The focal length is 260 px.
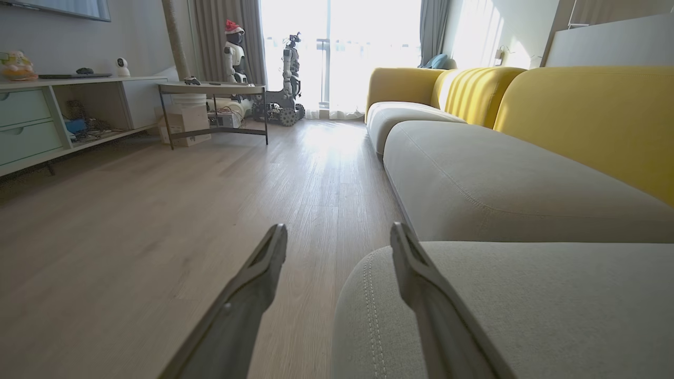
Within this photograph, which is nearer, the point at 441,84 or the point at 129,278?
the point at 129,278

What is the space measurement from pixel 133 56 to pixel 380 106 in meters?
2.27

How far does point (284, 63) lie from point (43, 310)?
306.9 centimetres

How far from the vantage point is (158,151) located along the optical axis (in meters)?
2.06

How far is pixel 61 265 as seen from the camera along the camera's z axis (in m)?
0.83

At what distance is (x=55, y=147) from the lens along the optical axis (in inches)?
53.86

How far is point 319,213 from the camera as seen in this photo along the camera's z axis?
1.21m

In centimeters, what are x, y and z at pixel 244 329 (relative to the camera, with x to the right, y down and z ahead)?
(-2.6, 4.0, 7.5)

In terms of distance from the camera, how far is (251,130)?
7.793ft

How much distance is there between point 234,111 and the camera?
2.95m

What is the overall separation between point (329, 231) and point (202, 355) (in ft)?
3.34

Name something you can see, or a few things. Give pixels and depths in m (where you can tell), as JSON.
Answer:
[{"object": "low table", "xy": [216, 90], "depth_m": 1.934}, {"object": "seat", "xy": [501, 295], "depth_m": 0.286}, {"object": "sideboard", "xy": [31, 121]}, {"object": "wooden floor", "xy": [158, 210], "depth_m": 1.183}]

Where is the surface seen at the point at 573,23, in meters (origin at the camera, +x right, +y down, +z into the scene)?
(1.440, -1.007, 1.524)

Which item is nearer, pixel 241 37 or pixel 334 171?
pixel 334 171

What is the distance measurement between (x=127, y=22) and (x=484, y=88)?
2949 mm

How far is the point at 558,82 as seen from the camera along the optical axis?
3.586ft

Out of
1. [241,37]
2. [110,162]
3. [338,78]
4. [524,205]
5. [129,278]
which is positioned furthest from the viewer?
[338,78]

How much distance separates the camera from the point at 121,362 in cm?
55.7
